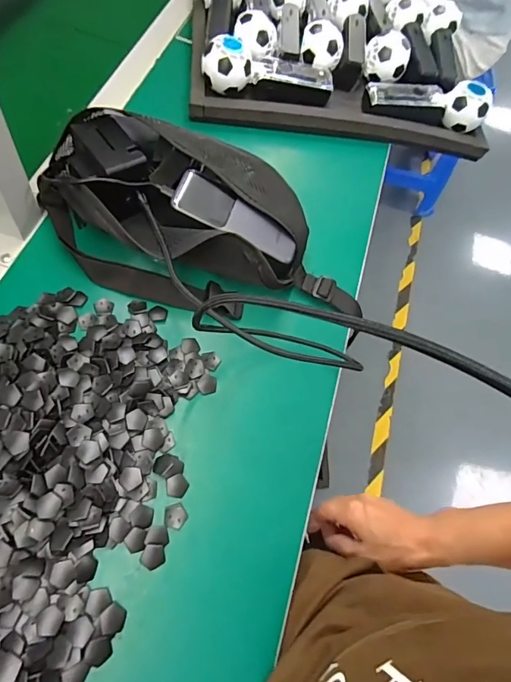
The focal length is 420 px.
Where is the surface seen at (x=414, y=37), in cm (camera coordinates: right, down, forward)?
(22.9, -44.1, 62.6)

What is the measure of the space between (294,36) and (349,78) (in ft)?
0.31

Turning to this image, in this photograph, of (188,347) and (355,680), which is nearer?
(355,680)

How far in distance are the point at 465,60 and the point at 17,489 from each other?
4.728ft

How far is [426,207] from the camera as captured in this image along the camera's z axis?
1.60 m

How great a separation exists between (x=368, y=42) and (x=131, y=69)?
33.5 cm

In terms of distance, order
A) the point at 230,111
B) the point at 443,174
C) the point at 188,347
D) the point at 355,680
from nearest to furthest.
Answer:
the point at 355,680
the point at 188,347
the point at 230,111
the point at 443,174

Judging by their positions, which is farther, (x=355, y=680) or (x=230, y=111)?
(x=230, y=111)

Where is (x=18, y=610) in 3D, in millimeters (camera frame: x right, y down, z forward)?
(-171, 194, 293)

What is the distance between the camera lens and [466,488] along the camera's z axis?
123.7 cm

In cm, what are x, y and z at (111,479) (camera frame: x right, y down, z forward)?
(-11.7, 11.2, 33.6)

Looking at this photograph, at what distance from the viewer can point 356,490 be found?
1110 millimetres

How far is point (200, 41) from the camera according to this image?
583 millimetres

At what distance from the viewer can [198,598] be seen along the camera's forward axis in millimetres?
326

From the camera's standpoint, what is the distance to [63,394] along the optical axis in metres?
0.35

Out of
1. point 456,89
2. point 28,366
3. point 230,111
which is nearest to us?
point 28,366

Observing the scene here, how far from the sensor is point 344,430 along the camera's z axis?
1.17m

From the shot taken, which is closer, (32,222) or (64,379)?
(64,379)

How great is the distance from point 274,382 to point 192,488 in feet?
0.40

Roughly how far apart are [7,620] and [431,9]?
0.92 metres

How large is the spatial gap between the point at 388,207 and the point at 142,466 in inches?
56.89

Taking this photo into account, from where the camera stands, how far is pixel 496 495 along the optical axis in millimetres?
1182

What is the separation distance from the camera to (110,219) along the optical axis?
375mm
